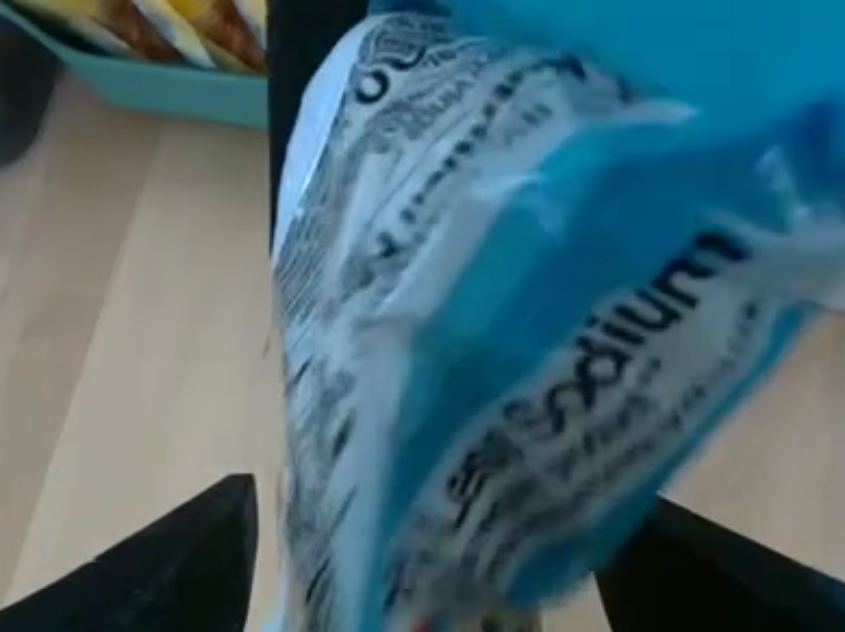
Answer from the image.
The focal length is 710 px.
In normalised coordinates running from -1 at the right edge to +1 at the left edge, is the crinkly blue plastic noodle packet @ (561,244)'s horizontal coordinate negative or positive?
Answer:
negative
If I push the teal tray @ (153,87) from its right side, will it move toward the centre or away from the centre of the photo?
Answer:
away from the centre
